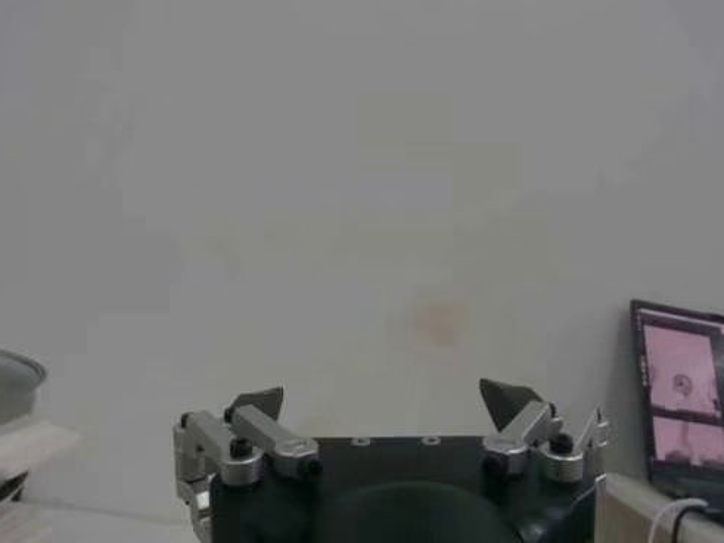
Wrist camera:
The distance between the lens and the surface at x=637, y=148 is 753 mm.
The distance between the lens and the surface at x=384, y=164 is 712 mm.
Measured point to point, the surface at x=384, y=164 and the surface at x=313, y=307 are 231 mm apart.
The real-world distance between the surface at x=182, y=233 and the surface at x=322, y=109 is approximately 271 mm.
